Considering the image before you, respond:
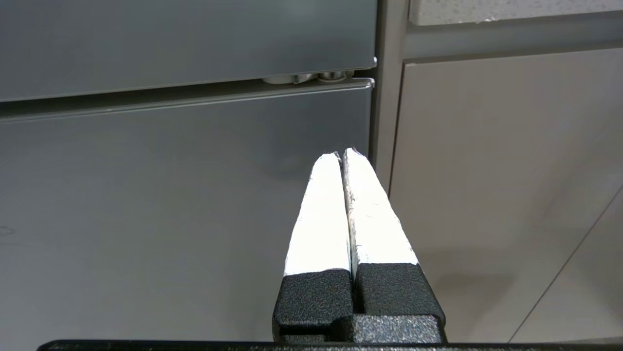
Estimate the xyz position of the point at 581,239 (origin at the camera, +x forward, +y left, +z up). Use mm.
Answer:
(486, -415, -87)

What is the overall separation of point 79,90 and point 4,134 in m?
0.069

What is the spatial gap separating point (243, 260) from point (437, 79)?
0.266m

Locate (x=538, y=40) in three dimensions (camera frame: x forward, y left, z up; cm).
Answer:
(29.3, -21.0, 13.3)

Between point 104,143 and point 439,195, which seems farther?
point 439,195

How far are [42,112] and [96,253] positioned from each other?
0.142 meters

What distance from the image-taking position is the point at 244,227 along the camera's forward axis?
0.295 metres

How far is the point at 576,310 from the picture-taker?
2.066 feet

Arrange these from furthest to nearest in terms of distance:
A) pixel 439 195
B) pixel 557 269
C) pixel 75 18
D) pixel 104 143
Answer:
pixel 557 269 > pixel 439 195 > pixel 104 143 > pixel 75 18

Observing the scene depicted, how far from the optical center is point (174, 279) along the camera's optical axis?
33.4 cm

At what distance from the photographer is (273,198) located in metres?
0.277

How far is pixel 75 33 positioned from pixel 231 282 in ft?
0.859

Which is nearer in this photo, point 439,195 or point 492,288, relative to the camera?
point 439,195

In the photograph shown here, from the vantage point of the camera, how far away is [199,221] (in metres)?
0.286

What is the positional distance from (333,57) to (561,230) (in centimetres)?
47.1

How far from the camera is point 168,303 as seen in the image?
36.1 centimetres

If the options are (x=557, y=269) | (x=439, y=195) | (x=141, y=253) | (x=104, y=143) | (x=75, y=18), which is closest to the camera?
(x=75, y=18)

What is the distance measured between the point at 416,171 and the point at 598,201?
27.9 cm

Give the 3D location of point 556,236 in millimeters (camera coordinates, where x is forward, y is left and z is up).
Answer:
(478, -369, -82)

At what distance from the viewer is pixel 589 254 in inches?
20.19

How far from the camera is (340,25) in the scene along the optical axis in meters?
0.198

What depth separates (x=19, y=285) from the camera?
0.322 meters

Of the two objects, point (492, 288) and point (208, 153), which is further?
point (492, 288)
